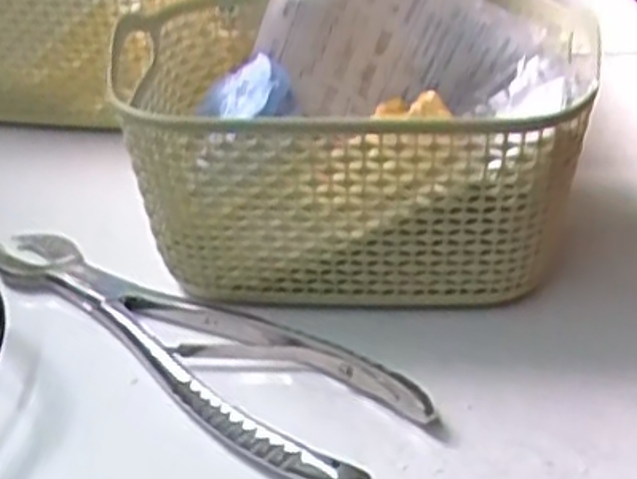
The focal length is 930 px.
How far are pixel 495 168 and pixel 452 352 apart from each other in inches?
2.72

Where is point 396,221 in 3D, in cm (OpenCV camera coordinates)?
(2.7, -0.6, 31.9)

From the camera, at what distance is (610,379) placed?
318 millimetres

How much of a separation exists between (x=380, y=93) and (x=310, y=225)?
11.0 cm

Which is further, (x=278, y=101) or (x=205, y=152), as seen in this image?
(x=278, y=101)

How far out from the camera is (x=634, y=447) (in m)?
0.29

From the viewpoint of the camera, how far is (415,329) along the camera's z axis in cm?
33.9

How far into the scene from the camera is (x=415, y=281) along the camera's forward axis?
33.6 cm

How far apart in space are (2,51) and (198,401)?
232 mm

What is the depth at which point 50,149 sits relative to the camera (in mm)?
460

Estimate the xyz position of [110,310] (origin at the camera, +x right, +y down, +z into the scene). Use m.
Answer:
(-0.077, 0.026, 0.347)

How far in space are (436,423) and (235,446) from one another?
65mm

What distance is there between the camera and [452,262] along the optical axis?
329 millimetres

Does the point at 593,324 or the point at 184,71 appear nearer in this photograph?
the point at 593,324

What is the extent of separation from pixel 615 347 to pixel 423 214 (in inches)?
3.44

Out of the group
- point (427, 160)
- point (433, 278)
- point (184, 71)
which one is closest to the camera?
point (427, 160)

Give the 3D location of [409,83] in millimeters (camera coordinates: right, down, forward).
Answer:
(39, -67, 405)

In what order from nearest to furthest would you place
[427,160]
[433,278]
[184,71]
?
1. [427,160]
2. [433,278]
3. [184,71]

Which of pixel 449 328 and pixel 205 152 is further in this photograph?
pixel 449 328

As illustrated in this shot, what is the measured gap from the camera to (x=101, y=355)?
1.126ft

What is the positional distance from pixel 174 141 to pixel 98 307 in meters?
0.08

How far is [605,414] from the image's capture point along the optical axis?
0.992ft

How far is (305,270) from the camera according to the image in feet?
1.10
